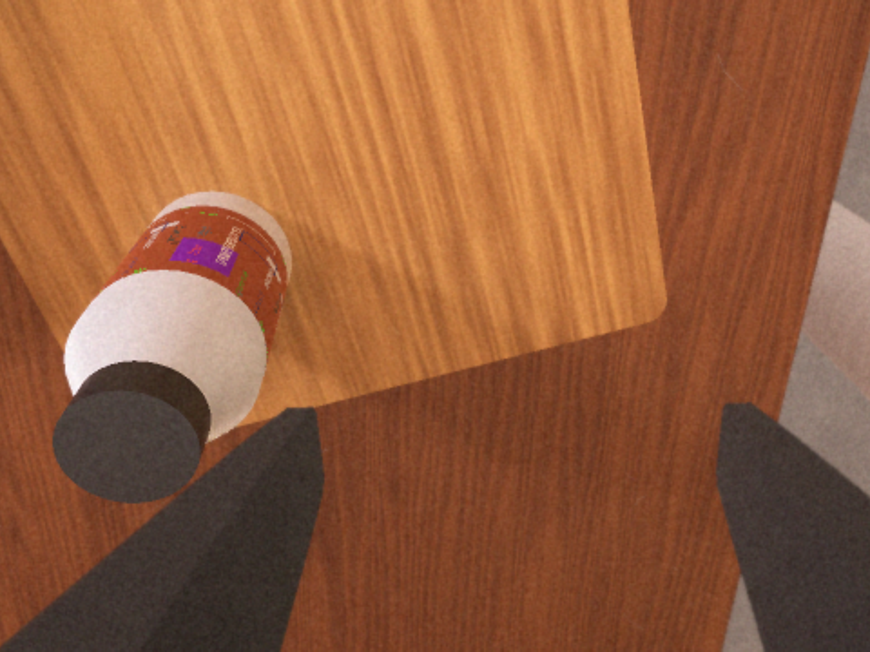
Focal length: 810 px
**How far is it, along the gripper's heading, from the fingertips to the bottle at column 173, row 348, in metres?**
0.069

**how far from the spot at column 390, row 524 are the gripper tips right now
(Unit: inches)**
9.3

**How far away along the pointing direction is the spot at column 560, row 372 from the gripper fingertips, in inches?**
7.1

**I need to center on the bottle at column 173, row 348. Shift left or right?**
left

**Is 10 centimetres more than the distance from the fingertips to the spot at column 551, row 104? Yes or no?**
No

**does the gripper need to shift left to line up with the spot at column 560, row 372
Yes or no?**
No

